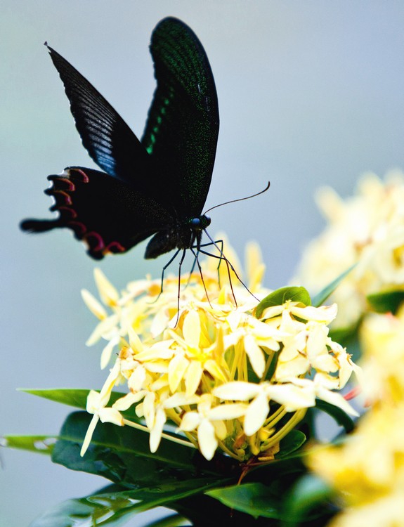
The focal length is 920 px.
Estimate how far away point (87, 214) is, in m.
0.286
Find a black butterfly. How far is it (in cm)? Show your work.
Pixel: (147, 163)
Opposite edges: (99, 258), (192, 32)
Apparent span = √((192 - 99)² + (258 - 32)²) = 244 px
Actual span ≈ 7.4 cm
Depth = focal length · actual span / apparent span = 920 · 7.4 / 244 = 27.9 cm
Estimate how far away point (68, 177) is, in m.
0.276
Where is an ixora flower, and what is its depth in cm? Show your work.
Pixel: (214, 361)
Opposite edges: (88, 342), (349, 376)
Apparent span = √((349 - 88)² + (376 - 342)²) = 263 px
Actual span ≈ 6.1 cm
Depth = focal length · actual span / apparent span = 920 · 6.1 / 263 = 21.3 cm
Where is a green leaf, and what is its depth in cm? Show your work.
Pixel: (128, 454)
Opposite edges: (57, 441), (225, 472)
Apparent span = √((225 - 57)² + (472 - 441)²) = 171 px
Actual span ≈ 4.2 cm
Depth = focal length · actual span / apparent span = 920 · 4.2 / 171 = 22.6 cm
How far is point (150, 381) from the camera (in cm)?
21.2
